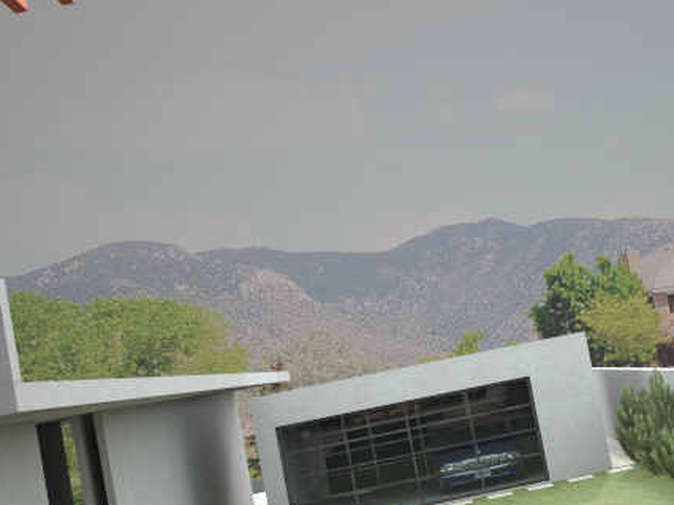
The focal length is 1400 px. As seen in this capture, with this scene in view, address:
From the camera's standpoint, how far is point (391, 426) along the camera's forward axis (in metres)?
28.0

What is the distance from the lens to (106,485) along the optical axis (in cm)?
2209

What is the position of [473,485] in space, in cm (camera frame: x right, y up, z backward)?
(273, -463, -2780)

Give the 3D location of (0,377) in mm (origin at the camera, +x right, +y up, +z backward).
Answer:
(-2835, -1062, -12434)

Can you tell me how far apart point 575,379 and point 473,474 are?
9.06 feet

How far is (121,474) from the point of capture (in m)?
22.7

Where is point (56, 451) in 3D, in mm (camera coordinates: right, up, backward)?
(-4767, -3424, -24976)

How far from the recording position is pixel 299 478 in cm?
2801

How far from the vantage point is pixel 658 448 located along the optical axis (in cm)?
2300

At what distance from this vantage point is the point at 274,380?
3368 centimetres

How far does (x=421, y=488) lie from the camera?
91.4 feet

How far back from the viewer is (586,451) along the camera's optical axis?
27.6m

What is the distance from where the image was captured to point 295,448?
28067 millimetres
